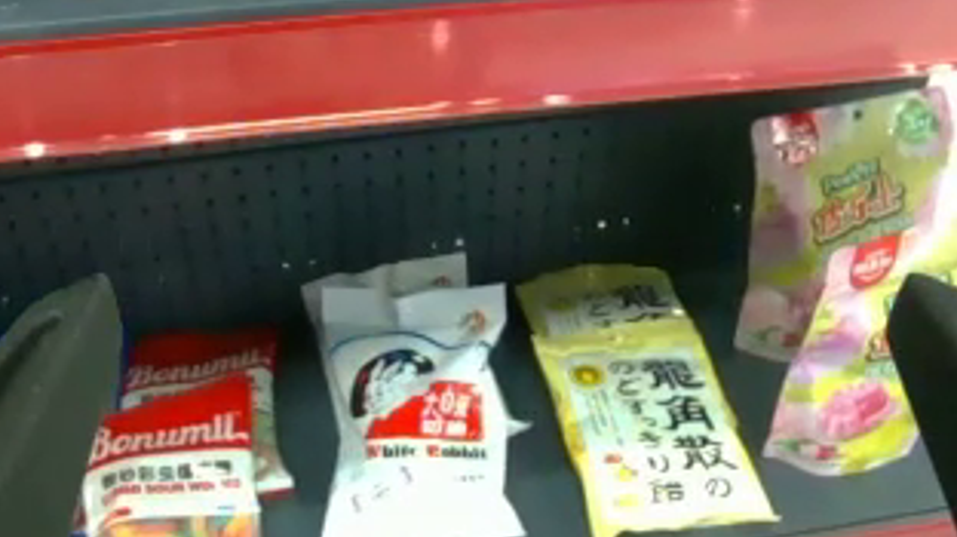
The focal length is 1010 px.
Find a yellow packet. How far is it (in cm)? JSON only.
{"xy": [657, 452], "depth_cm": 75.9}
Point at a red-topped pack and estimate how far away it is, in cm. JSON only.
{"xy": [182, 360], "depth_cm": 82.2}
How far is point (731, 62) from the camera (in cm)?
39.5
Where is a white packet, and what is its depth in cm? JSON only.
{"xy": [406, 345], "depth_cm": 76.2}
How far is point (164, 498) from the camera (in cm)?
70.0
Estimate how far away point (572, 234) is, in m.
0.90
